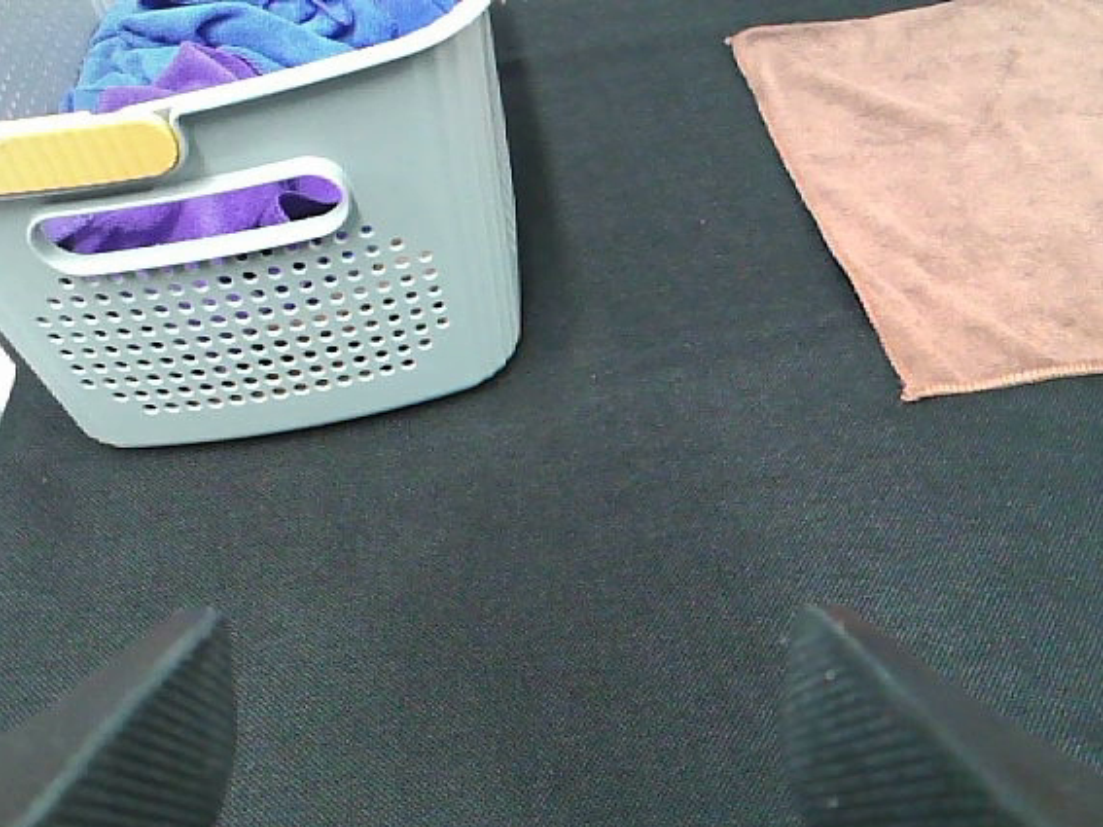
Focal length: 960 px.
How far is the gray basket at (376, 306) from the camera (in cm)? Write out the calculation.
True span ~ 22.0 cm
Opposite edges: (13, 344), (508, 179)
Span in pixels = sqrt((508 - 13)**2 + (344 - 179)**2) = 522 px
Depth = focal length * true span / span in pixels = 960 * 22.0 / 522 = 40.5 cm
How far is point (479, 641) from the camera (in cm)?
39.0
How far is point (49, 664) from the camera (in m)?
0.41
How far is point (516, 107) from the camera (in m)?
0.63
